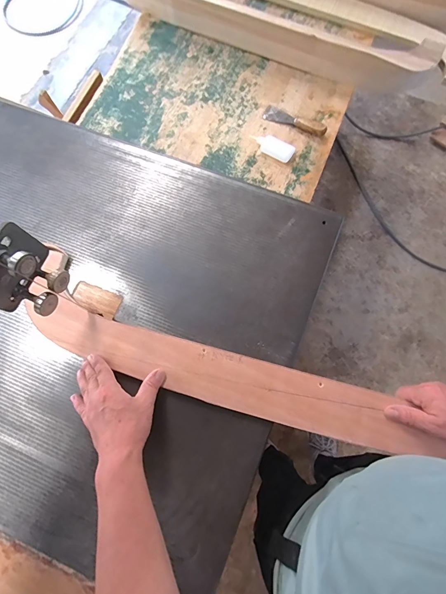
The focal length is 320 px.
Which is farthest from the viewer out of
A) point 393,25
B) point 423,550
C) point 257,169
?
point 393,25

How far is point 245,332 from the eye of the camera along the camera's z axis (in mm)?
517

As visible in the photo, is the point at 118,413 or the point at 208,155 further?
the point at 208,155

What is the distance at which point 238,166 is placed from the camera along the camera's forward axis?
73.8 centimetres

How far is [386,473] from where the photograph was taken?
35.4 cm

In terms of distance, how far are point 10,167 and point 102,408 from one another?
0.515 metres

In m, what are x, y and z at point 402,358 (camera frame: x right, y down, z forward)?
(0.777, 0.264, 1.379)

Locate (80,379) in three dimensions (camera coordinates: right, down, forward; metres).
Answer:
(-0.217, 0.126, 0.487)

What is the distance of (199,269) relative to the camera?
0.550 meters

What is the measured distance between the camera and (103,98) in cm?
80.5

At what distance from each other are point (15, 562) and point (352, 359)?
1252 mm

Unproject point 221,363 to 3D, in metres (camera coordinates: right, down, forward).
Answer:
(-0.003, 0.102, 0.490)

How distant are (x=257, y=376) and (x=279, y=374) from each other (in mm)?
33

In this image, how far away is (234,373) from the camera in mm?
485

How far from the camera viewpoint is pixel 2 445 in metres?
0.477

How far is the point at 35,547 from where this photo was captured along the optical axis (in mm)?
437

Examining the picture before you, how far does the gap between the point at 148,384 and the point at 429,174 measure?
1845 millimetres

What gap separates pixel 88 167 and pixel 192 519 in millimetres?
624

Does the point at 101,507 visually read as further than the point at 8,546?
No

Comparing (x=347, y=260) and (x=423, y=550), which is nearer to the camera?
(x=423, y=550)

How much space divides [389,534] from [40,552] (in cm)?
44.6

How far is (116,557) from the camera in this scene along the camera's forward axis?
31.2 cm

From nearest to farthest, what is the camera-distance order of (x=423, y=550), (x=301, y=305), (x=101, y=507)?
(x=423, y=550), (x=101, y=507), (x=301, y=305)
